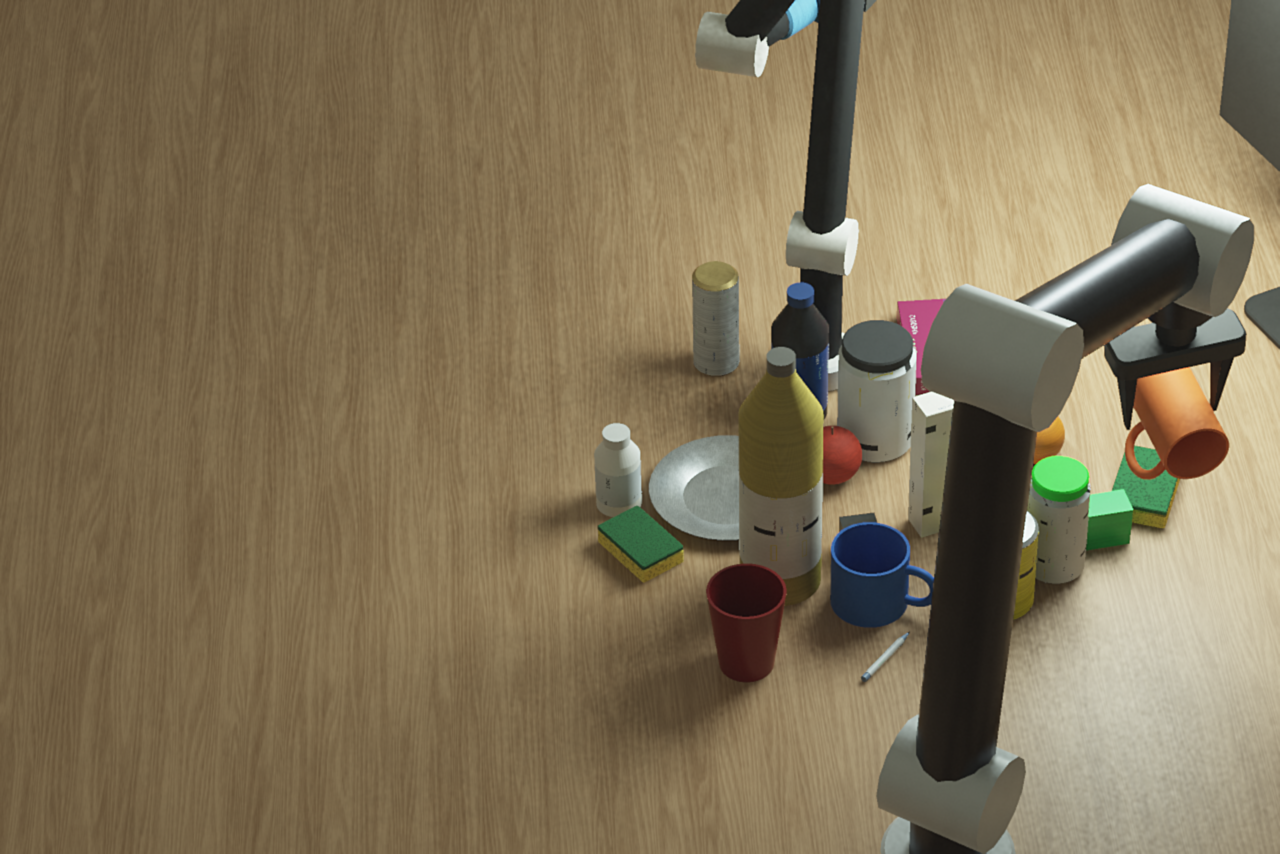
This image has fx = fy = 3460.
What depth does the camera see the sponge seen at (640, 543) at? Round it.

About 3.7 m

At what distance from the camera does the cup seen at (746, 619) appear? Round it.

About 3.5 m

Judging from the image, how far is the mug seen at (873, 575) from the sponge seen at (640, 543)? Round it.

About 0.3 m

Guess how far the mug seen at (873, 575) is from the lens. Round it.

About 3.6 m

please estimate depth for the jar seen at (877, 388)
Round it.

About 3.8 m

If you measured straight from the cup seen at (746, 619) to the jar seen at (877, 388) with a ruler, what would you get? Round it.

About 0.4 m

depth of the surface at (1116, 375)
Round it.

About 3.4 m

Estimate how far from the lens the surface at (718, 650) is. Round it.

About 3.6 m

